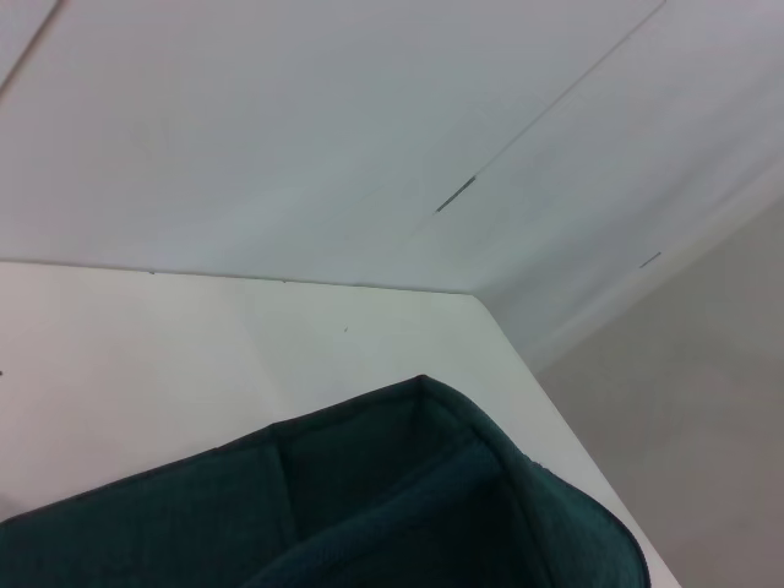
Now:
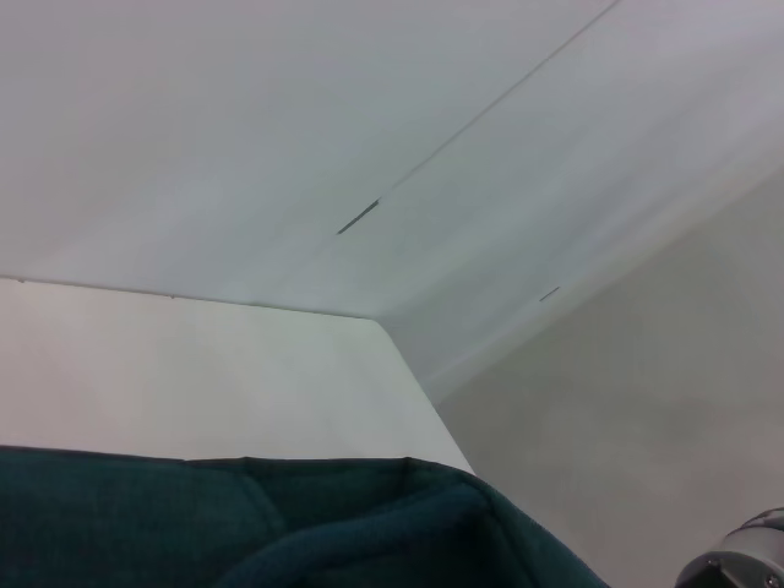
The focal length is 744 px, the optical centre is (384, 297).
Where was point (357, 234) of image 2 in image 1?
[454, 211]
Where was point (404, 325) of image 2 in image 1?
[502, 298]
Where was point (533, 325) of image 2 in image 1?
[635, 292]
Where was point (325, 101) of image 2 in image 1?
[421, 84]
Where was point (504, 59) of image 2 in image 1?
[598, 25]
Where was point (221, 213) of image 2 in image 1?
[326, 200]
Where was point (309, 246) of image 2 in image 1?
[408, 226]
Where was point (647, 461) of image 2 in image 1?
[762, 428]
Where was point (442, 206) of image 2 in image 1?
[538, 177]
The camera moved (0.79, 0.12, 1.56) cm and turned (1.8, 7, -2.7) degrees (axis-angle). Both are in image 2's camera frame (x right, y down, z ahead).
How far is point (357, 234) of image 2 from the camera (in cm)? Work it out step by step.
In image 1: (454, 211)
Lens distortion: small
Corrected for the turn = (454, 211) rotated by (-1.8, -7, 2.7) degrees = (366, 236)
Disparity in x = 366 - 357 = 9 px, too small to triangulate
Estimated depth ≈ 64.1 cm
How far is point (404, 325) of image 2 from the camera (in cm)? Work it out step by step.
In image 1: (502, 298)
Lens distortion: small
Corrected for the turn = (502, 298) rotated by (-1.8, -7, 2.7) degrees = (409, 325)
Disparity in x = 409 - 404 = 5 px, too small to triangulate
Estimated depth ≈ 97.4 cm
